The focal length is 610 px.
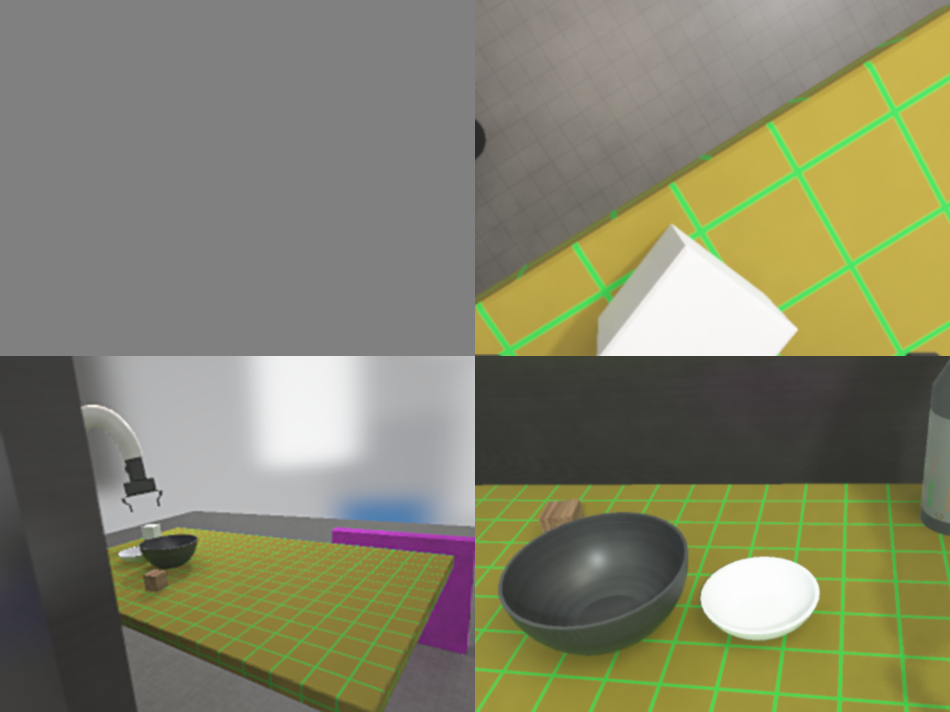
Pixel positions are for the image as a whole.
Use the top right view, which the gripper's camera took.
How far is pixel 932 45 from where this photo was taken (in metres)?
0.26

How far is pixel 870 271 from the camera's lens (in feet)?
0.86

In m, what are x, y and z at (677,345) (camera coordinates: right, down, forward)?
(-0.012, 0.056, 0.201)

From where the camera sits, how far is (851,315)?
264 mm

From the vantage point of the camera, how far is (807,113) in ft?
0.83

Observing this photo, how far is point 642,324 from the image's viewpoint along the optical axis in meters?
0.20

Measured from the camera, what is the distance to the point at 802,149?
0.25 meters

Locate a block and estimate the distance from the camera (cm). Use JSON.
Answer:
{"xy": [691, 333], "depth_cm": 20.2}

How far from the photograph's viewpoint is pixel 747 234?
253 millimetres

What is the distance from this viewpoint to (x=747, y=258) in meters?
0.25
